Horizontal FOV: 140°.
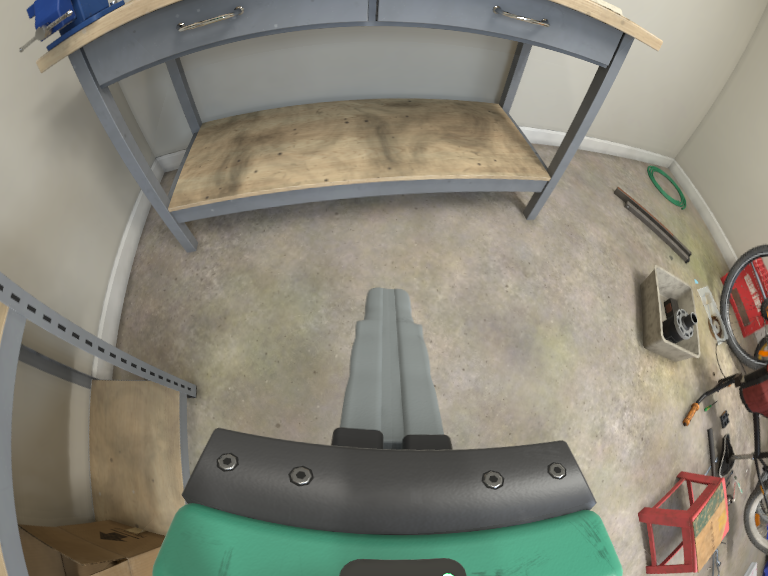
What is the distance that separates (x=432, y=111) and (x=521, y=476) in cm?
130.4

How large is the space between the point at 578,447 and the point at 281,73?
5.641 feet

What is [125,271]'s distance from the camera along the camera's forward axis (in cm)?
94.6

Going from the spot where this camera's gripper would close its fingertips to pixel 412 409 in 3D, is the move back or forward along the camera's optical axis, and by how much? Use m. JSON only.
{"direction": "back", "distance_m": 0.085}

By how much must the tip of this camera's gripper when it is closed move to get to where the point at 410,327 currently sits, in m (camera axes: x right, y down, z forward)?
(0.009, 0.008, -0.042)

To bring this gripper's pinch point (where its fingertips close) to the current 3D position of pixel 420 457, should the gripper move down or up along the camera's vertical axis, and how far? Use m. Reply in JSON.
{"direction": "down", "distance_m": 0.026}

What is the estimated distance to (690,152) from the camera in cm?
138.2

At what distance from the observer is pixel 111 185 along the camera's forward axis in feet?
2.79

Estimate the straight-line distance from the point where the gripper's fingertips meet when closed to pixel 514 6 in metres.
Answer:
0.73

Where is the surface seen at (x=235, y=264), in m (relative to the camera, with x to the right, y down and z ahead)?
(-0.524, -0.083, 1.020)

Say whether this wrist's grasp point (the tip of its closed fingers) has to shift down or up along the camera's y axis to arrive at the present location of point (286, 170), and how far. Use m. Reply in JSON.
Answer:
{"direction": "up", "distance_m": 0.376}

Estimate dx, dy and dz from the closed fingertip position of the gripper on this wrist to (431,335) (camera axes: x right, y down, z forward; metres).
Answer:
(0.143, 0.137, 0.772)

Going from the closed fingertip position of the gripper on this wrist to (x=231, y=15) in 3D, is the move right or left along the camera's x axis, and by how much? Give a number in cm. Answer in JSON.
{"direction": "left", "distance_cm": 28.5}

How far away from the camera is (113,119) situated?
49.6 centimetres

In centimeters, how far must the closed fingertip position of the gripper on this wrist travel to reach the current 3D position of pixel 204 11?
68.0

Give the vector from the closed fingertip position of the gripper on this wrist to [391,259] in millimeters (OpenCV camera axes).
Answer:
(24, -104, 891)

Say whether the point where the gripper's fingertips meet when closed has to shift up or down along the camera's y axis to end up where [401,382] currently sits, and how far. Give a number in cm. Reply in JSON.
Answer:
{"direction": "down", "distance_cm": 2.1}

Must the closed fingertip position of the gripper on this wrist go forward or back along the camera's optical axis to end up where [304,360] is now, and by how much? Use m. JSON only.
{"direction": "forward", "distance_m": 0.715}

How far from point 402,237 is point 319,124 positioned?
524 mm

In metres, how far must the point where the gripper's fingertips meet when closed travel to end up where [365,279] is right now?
0.85
